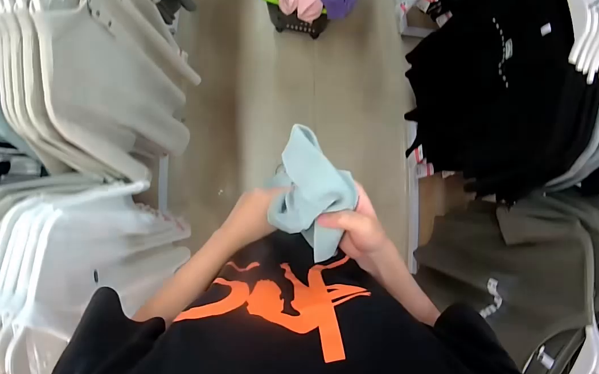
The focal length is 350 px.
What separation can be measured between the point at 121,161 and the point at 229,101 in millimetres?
981

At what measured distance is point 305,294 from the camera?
14.14 inches

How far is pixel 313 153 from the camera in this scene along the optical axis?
32.2 centimetres

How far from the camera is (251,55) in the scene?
1.524 metres

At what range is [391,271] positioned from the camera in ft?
1.251

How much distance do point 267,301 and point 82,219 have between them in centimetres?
34.2

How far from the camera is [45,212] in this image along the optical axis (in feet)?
1.367

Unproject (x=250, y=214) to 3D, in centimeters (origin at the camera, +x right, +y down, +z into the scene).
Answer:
(-6.8, 3.8, 48.6)

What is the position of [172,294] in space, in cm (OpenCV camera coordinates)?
(-16.5, 14.5, 43.1)

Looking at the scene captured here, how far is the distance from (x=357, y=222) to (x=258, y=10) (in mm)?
1491

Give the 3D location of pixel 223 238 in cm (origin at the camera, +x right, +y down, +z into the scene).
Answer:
(-10.5, 7.2, 48.1)

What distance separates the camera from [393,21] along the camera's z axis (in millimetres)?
1501

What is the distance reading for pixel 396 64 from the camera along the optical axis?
1.510 m

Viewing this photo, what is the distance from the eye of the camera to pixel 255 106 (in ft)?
5.025

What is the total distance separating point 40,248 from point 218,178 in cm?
114.7

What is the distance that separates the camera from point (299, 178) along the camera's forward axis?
32.5cm
